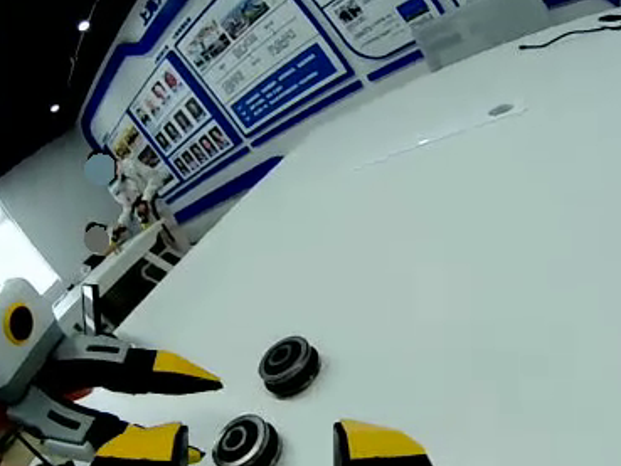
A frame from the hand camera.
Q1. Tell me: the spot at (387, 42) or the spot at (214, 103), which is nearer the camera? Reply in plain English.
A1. That's the spot at (387, 42).

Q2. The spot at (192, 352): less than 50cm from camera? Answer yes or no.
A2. yes

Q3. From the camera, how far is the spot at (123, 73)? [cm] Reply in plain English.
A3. Looks like 296cm.

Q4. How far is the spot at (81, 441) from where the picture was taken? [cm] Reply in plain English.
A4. 15cm.

